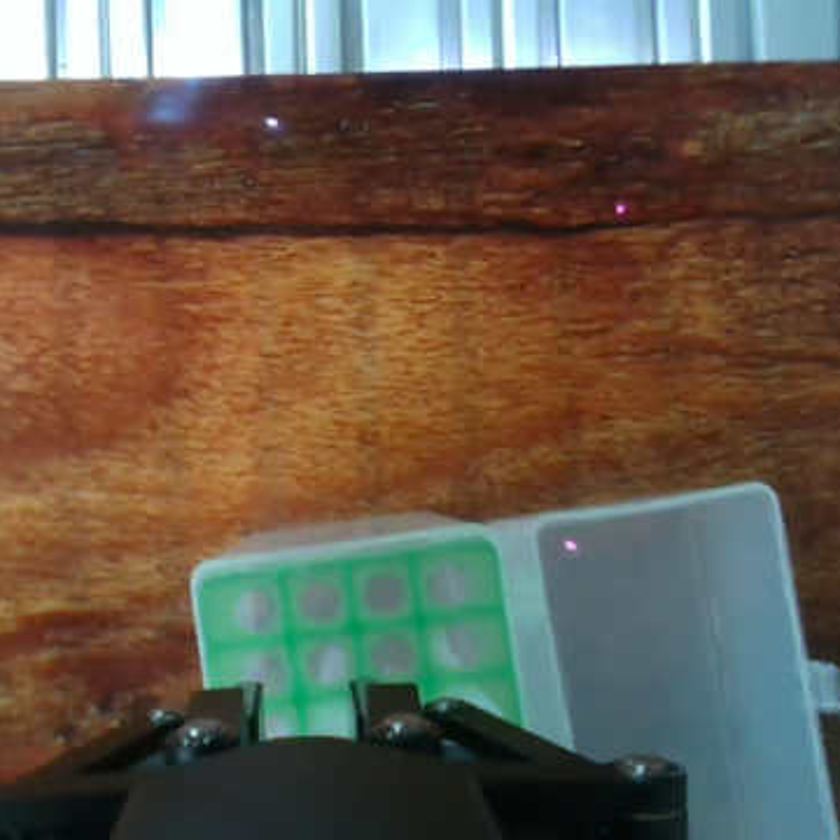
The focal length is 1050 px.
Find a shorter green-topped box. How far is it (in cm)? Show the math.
Location: (339, 605)
Edges: (202, 652), (505, 613)
Apparent span = √((505 − 202)² + (652 − 613)²) = 305 px
Physical span ≈ 8.3 cm
Depth = focal length × physical span / apparent span = 1050 × 8.3 / 305 = 28.6 cm
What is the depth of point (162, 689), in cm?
41.9
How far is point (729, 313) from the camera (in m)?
0.42
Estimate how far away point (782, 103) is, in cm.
42.8
